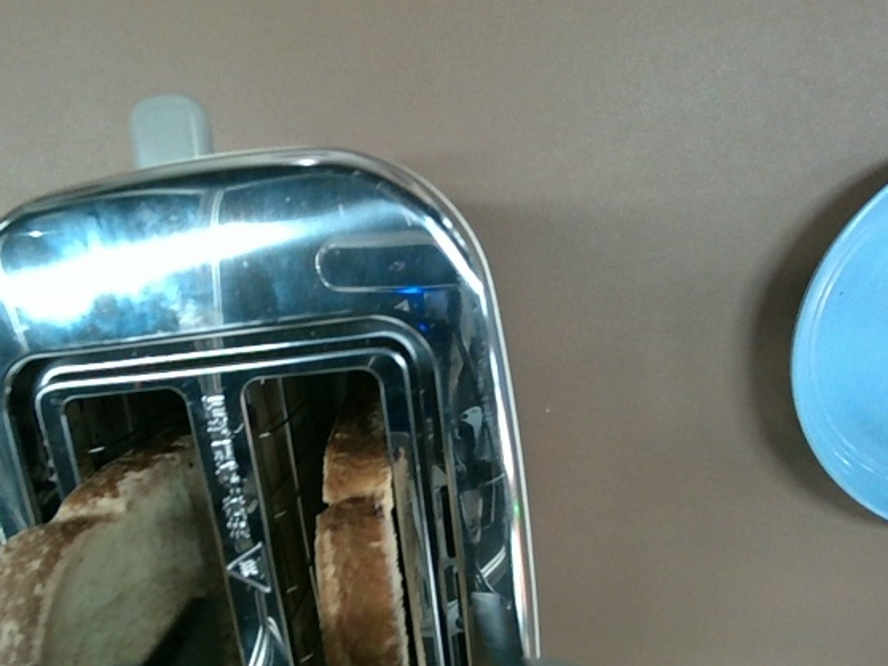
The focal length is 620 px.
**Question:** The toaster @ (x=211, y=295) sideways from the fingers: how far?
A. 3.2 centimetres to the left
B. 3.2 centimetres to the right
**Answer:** A

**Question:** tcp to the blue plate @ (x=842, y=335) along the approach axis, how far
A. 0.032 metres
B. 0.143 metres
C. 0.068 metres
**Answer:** B

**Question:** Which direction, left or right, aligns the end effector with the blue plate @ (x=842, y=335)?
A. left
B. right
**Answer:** B

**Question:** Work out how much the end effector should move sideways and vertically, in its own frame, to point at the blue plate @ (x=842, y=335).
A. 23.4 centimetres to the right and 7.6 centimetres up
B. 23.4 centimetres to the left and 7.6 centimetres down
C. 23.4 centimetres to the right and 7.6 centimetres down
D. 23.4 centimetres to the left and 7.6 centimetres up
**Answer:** A

